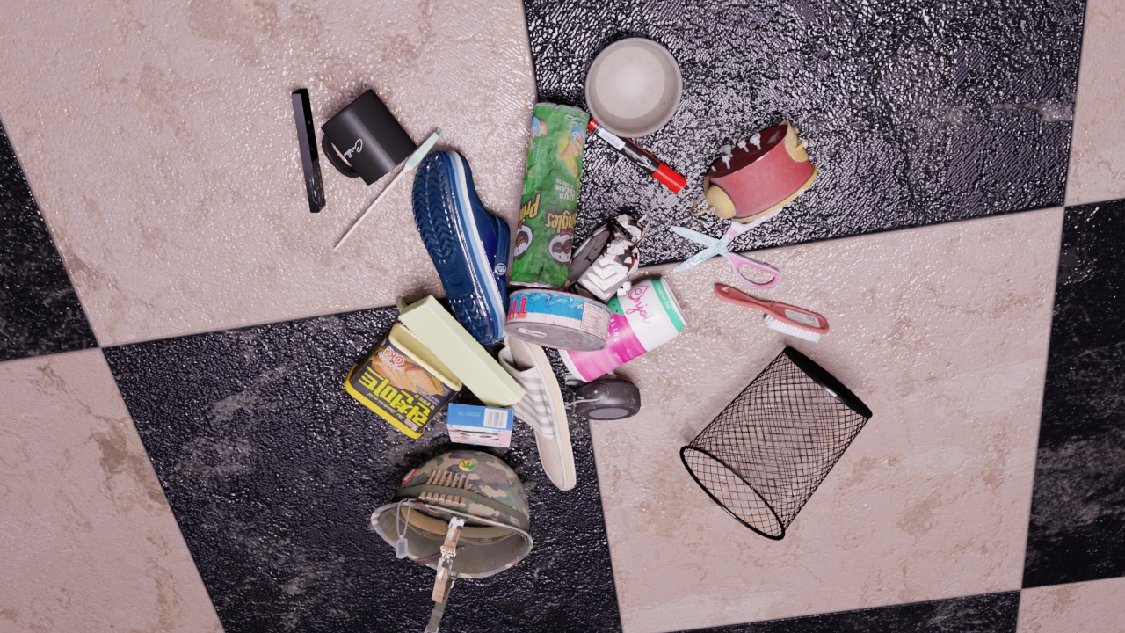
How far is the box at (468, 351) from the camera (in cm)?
107.7
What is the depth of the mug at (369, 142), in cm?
99.2
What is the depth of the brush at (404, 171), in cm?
103.5
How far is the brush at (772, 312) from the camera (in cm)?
111.0
